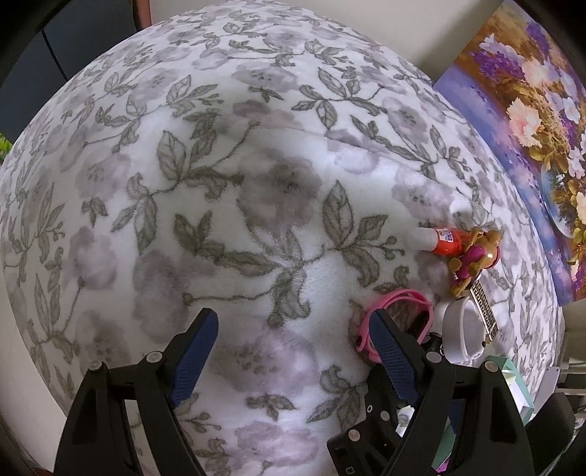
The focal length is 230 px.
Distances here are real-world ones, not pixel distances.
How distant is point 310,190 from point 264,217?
4.0 centimetres

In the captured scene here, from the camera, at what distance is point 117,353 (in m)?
0.117

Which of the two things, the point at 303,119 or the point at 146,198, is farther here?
the point at 303,119

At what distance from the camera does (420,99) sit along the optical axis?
224 mm

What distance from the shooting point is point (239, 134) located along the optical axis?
0.530ft

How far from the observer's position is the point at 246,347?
0.445ft

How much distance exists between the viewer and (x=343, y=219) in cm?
16.4

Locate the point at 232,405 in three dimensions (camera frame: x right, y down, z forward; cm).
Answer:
(-4.1, 10.6, 12.5)

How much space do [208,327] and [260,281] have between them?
0.053 meters

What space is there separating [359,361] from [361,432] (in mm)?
61

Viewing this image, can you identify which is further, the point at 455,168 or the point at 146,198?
the point at 455,168

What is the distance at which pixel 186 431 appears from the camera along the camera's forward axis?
11.3 centimetres

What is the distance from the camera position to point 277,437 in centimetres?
12.4

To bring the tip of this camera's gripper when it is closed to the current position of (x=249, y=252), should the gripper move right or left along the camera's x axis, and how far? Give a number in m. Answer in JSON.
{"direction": "left", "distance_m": 0.028}

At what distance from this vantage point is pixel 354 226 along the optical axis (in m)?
0.164

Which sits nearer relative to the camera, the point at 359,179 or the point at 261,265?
the point at 261,265

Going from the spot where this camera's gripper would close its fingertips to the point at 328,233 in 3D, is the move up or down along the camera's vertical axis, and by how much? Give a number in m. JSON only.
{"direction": "up", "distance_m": 0.048}

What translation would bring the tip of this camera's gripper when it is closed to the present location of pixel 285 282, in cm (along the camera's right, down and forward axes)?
(-0.4, -1.4, 1.8)

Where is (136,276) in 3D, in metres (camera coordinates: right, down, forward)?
(-0.110, 0.018, 0.131)

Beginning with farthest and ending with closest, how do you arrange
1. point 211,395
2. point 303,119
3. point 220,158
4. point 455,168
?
1. point 455,168
2. point 303,119
3. point 220,158
4. point 211,395

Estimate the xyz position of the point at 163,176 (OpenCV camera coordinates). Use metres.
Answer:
(-0.100, -0.058, 0.148)

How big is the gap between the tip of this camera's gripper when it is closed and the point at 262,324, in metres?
0.025

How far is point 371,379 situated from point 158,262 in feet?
0.566

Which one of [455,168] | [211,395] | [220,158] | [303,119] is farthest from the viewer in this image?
[455,168]

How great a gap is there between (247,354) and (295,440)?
8.1 cm

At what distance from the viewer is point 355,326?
5.90 inches

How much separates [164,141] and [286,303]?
167 mm
